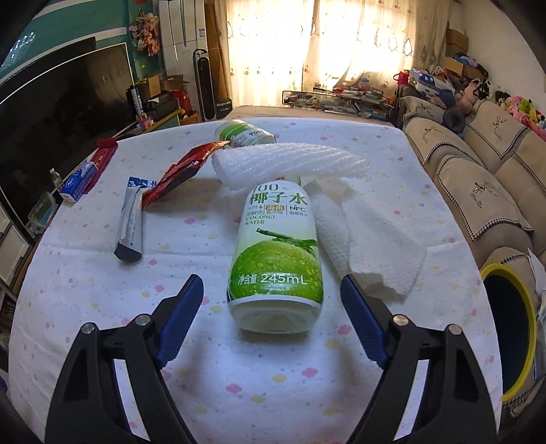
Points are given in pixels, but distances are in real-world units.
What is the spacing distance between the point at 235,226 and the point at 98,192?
25.2 centimetres

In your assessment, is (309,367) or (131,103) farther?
(131,103)

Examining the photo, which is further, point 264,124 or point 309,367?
point 264,124

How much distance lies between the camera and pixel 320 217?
0.17 meters

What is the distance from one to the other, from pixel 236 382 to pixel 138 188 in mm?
230

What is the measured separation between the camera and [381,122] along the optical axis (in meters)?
1.84

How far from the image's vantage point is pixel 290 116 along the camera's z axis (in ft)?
6.26

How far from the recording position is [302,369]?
0.362ft

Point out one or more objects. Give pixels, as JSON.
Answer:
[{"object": "worktop", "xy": [86, 289]}]

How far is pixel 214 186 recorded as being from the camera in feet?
0.76

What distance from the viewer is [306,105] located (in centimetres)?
210.4

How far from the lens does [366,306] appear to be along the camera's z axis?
8.0 centimetres

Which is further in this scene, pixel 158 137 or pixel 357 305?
pixel 158 137

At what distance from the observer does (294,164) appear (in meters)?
0.17

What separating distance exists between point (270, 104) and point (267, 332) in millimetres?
2833

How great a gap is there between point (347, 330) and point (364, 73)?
9.145 feet

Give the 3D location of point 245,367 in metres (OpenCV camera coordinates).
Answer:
(-0.017, 0.093, 0.112)

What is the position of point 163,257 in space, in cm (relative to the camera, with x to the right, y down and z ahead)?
(-9.7, 3.0, 17.0)
